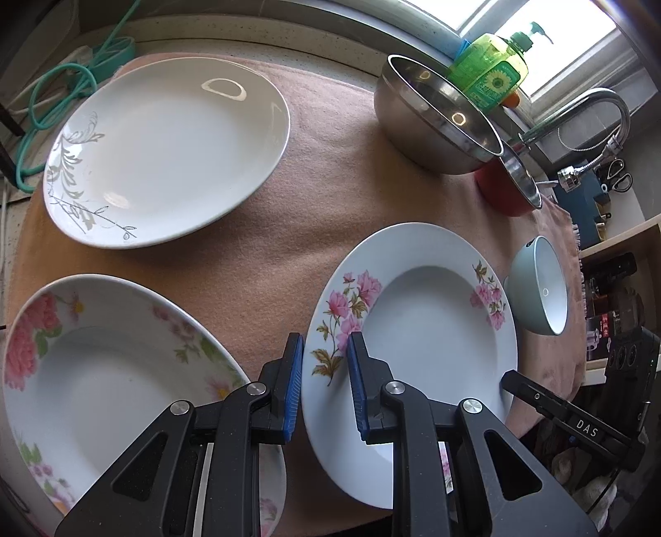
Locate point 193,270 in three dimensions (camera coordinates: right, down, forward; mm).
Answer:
(-75, -3, 131)

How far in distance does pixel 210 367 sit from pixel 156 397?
0.048m

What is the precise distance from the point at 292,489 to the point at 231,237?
6.39 inches

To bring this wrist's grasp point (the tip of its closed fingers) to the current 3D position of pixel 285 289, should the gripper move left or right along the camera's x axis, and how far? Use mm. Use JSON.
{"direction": "left", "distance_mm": 24}

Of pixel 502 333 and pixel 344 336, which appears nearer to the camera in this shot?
pixel 344 336

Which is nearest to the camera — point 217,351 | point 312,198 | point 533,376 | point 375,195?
point 217,351

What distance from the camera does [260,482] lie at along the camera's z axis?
0.090 m

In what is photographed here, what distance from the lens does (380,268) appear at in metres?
0.146

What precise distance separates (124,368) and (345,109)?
10.92 inches

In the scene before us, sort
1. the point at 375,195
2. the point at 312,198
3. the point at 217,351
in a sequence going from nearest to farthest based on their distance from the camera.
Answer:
1. the point at 217,351
2. the point at 312,198
3. the point at 375,195

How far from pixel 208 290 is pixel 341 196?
0.365 feet

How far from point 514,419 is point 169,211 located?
15.34 inches

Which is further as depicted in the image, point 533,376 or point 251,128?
point 533,376

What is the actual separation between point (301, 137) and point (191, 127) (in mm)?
88

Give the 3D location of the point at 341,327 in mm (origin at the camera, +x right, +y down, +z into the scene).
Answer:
(8, 26, 125)

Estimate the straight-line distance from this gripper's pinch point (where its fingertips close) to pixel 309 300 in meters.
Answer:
0.030

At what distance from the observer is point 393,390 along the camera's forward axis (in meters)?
0.076

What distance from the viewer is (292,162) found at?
17.2 cm

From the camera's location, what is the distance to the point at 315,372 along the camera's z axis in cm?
11.2

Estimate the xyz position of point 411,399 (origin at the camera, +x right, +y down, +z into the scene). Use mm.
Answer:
(27, 40, 71)

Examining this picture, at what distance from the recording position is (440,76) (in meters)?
0.202

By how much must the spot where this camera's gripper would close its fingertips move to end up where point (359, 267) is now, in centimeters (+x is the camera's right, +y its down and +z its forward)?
(1.9, -3.9, 0.7)

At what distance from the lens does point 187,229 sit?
4.15 inches

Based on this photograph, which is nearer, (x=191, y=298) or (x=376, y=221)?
(x=191, y=298)

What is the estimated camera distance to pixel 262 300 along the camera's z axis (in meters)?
0.141

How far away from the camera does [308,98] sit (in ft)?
0.663

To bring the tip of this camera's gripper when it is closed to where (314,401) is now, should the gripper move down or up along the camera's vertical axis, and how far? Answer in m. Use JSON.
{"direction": "down", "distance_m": 0.024}
